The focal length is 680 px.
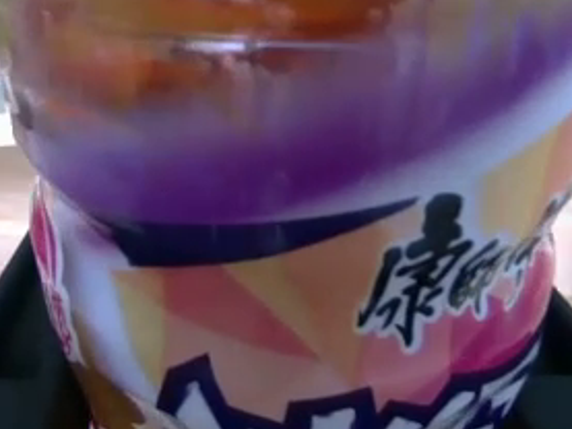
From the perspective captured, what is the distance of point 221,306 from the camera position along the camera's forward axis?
0.065 metres

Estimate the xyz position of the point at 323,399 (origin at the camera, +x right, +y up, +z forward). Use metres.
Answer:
(0.003, -0.019, 0.070)

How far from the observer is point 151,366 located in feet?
0.229

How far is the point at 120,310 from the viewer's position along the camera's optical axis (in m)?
0.068

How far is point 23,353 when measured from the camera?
0.080 meters

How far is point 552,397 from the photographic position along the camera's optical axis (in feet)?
0.261

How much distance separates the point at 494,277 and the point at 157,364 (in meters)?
0.035

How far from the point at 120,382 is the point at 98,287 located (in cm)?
1.2

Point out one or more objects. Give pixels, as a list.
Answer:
- bottle (314, 180)

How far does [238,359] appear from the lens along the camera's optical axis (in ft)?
0.222

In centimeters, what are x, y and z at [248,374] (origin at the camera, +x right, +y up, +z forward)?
(-0.4, -1.6, 6.8)

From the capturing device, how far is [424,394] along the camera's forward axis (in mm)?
72

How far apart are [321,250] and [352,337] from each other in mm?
10

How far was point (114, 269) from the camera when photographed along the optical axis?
6.6 centimetres
